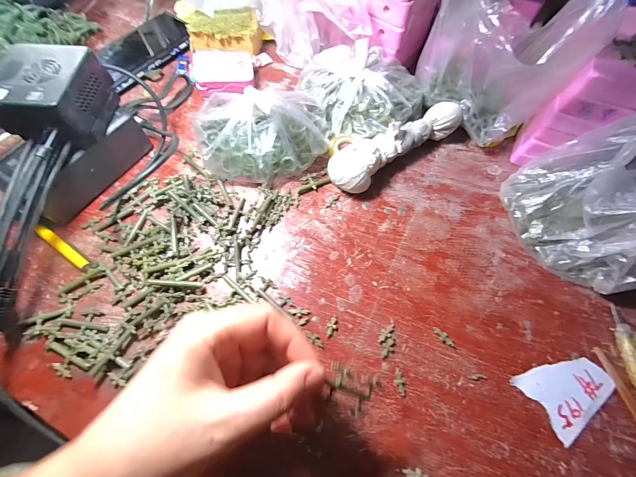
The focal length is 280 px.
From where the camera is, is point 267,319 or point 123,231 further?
point 123,231

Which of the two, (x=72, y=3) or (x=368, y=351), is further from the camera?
(x=72, y=3)

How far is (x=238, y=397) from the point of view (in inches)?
5.68

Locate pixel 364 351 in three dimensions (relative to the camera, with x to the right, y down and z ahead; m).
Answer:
(0.040, 0.099, 0.248)

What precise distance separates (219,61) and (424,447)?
466mm

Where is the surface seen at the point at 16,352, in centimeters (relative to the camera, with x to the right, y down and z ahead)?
(-26.1, 9.9, 24.7)

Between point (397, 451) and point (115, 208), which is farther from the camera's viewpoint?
point (115, 208)

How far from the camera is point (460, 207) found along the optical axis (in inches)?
12.10

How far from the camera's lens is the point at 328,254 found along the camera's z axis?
0.29 m

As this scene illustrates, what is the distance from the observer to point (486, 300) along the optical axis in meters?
0.27

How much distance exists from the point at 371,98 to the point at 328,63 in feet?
0.25

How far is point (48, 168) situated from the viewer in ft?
0.84

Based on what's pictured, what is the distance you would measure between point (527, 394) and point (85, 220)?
0.45 m

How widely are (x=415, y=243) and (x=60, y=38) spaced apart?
0.55 meters

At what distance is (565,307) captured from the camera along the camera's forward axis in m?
0.27

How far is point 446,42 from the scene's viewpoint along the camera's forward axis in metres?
0.29

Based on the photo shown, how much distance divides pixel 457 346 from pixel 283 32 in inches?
16.24

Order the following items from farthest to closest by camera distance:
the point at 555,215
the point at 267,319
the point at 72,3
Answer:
1. the point at 72,3
2. the point at 555,215
3. the point at 267,319

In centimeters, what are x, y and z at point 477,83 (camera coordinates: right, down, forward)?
(16.0, -15.5, 28.5)

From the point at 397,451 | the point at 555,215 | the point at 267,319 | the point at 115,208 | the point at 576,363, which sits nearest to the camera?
the point at 267,319

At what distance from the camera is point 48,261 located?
286 mm

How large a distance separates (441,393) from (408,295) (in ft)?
0.28

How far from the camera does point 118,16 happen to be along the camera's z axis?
0.46 m
